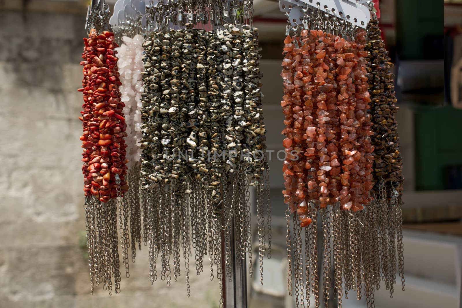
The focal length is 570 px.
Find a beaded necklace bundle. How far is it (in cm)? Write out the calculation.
Pixel: (102, 150)
Opposite edges: (97, 7), (109, 291)
Size in the image = √((109 − 97)² + (291 − 7)²) = 284 px
Physical size ≈ 26.5 cm
Depth = focal length × physical size ÷ size in the image = 570 × 26.5 ÷ 284 = 53.2 cm
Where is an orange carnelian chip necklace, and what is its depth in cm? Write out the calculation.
Pixel: (325, 123)
Opposite edges: (322, 31), (328, 204)
Size in the image = √((328 − 322)² + (204 − 31)²) = 173 px
Physical size ≈ 14.8 cm
Depth = focal length × physical size ÷ size in the image = 570 × 14.8 ÷ 173 = 48.8 cm
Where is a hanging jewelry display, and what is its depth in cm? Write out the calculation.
Pixel: (387, 148)
Opposite edges: (373, 12), (391, 291)
Size in the image = √((391 − 373)² + (291 − 12)²) = 280 px
Physical size ≈ 25.7 cm
Depth = focal length × physical size ÷ size in the image = 570 × 25.7 ÷ 280 = 52.3 cm
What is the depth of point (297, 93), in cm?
48.5
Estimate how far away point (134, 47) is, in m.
0.577
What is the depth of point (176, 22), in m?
0.516
